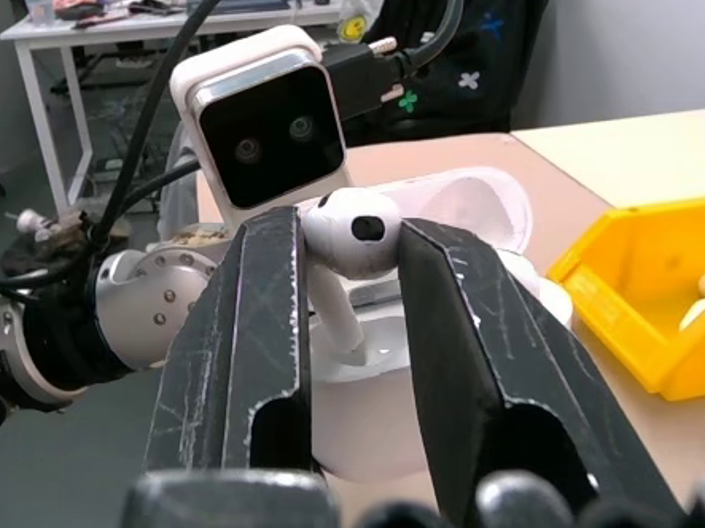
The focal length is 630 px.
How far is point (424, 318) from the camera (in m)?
0.084
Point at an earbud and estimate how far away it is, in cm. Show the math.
Position in the image: (354, 225)
Opposite edges: (351, 188), (351, 279)
Size in pixels = 279 - 188 = 91 px
Real size ≈ 1.5 cm
Depth = focal length · real size / size in pixels = 630 · 1.5 / 91 = 10.4 cm
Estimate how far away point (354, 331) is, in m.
0.156
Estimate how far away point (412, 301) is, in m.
0.091
